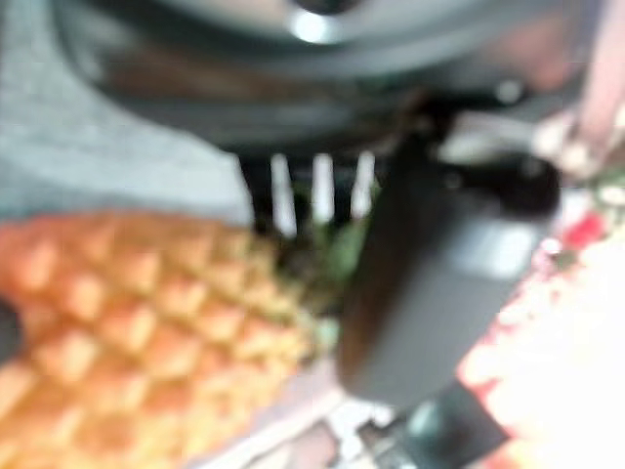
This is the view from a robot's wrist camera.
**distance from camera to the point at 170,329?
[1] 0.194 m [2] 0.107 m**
[2]

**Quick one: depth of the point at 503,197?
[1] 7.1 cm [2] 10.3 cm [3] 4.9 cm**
[3]

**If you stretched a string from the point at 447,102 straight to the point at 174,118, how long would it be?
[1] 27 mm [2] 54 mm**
[2]

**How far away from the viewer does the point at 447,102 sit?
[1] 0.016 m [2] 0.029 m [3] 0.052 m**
[3]

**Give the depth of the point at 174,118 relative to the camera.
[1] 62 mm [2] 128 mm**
[1]

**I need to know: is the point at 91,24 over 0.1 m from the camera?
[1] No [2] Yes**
[1]

